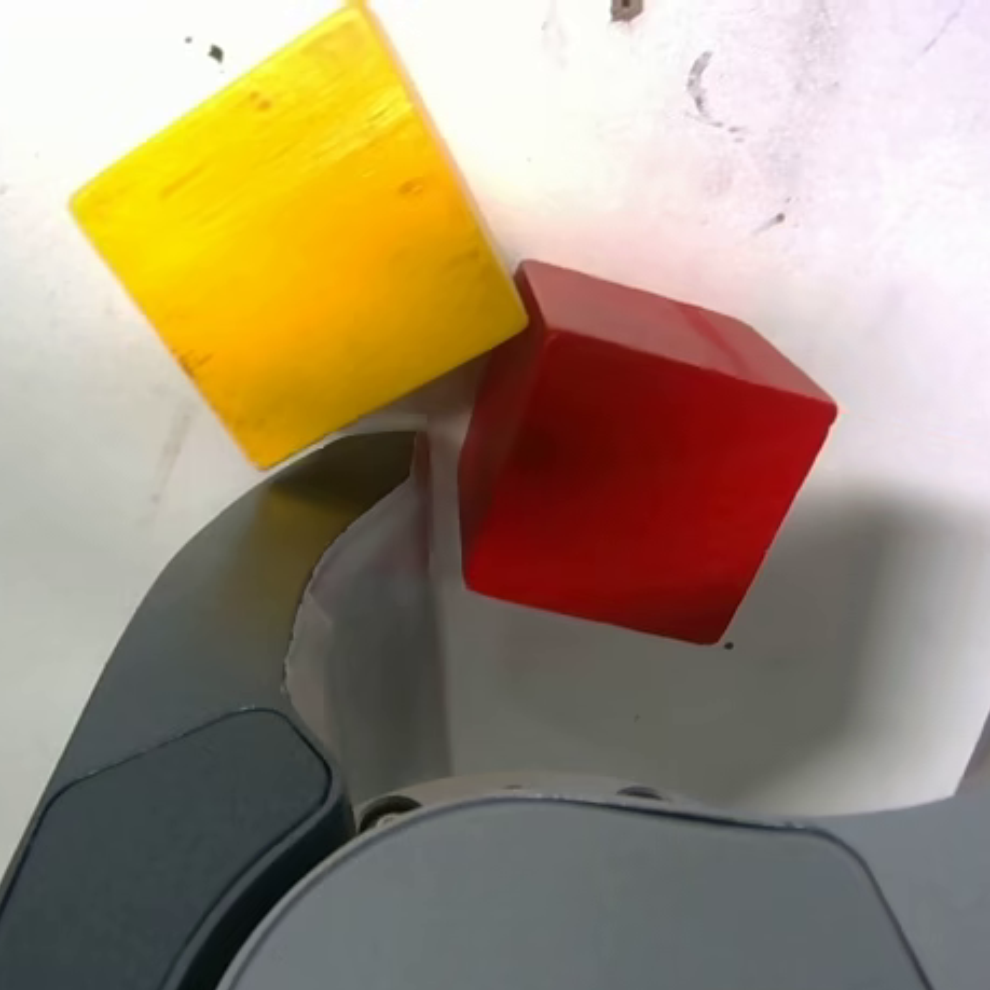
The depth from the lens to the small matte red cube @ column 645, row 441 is 4 inches.
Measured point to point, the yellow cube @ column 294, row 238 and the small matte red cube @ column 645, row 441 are 2 inches apart.
